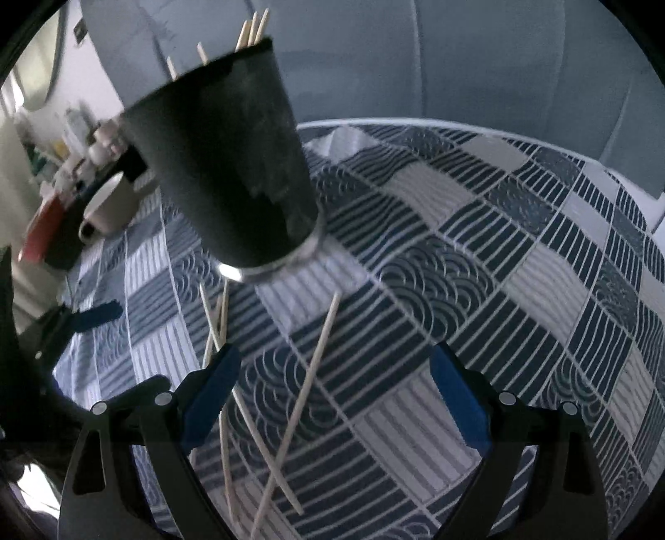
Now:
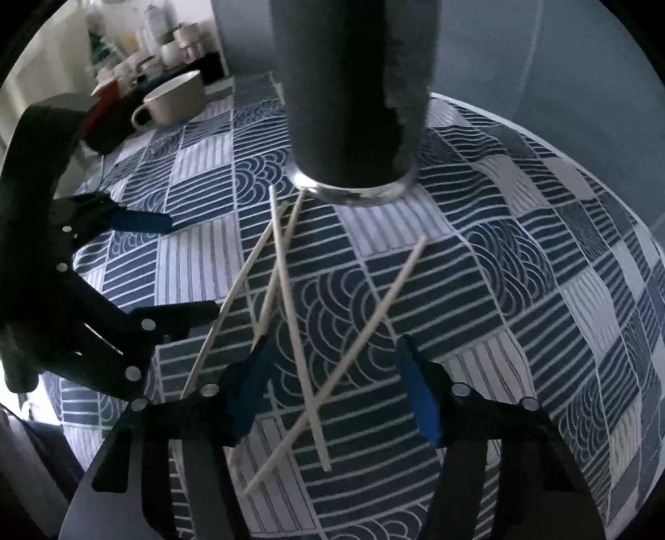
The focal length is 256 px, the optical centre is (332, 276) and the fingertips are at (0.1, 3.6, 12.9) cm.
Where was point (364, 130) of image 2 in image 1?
[246, 222]
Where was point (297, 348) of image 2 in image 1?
[249, 423]
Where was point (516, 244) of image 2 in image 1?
[439, 259]
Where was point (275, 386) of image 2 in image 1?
[245, 456]
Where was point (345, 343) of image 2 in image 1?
[288, 410]
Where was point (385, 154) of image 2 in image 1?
[277, 231]
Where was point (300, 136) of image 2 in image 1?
[203, 238]
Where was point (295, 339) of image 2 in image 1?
[246, 416]
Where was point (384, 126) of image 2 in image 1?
[262, 211]
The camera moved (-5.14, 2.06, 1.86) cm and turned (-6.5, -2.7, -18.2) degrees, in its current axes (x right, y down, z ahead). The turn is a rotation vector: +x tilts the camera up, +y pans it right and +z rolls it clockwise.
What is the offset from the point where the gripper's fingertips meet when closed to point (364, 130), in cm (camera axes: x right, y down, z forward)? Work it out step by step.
In image 1: (246, 222)
Lens distortion: too large to triangulate
Depth by eye ≈ 13.7 cm
Right of the camera ≈ 2.0 cm
Down from the camera ≈ -8.9 cm
Offset = (right, down, depth) − fingertips = (2.0, -8.9, 13.7) − (0.1, 3.6, 12.9) = (1.9, -12.5, 0.8) cm
Between the fingers? no
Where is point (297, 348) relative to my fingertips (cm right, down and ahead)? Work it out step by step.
In image 1: (249, 423)
Lens distortion: too large to triangulate
Depth by eye ≈ 13.1 cm
Right of the camera = (x − centre x) × depth ÷ focal length = (297 − 332) × 13.1 ÷ 256 = -1.8 cm
Down from the camera = (y − centre y) × depth ÷ focal length = (348 − 276) × 13.1 ÷ 256 = 3.7 cm
Offset = (right, down, depth) − fingertips = (-1.8, 3.7, 13.1) − (0.1, 3.6, 12.9) = (-1.9, 0.1, 0.2) cm
Between the fingers? yes
